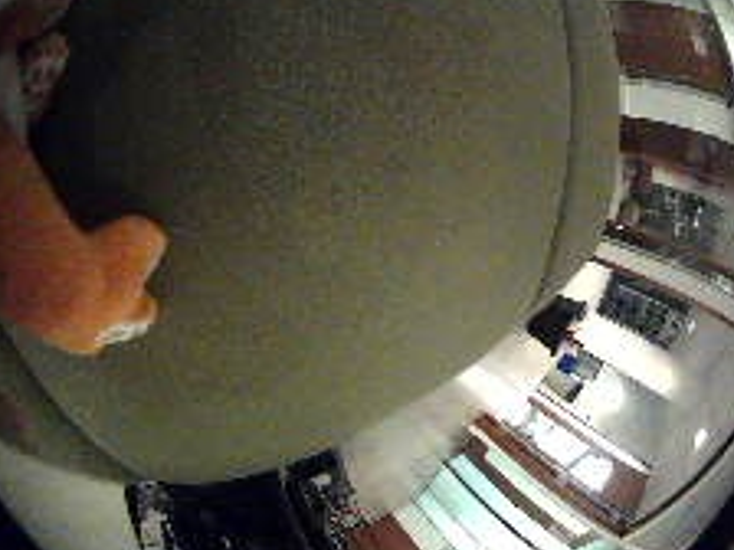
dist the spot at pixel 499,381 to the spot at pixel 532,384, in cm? Roughly 178.8cm in a straight line.
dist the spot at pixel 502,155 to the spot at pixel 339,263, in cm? Roughly 15.8cm in a straight line.
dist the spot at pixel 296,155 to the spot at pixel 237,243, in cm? Roughly 4.8cm in a straight line.
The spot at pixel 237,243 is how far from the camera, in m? About 0.102m.
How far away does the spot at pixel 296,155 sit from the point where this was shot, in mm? Approximately 97mm.
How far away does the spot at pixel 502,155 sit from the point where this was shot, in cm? About 16.8cm from the camera.
